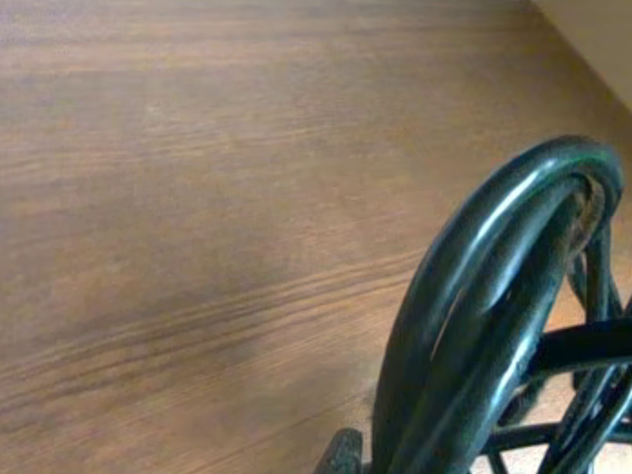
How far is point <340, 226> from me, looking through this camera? approx. 20.6 in
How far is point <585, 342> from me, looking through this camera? approx. 3.3 in
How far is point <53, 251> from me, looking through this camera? approx. 16.8 in
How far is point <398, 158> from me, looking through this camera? approx. 23.8 in
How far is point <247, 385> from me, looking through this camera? approx. 16.2 in
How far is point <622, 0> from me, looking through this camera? approx. 33.8 in
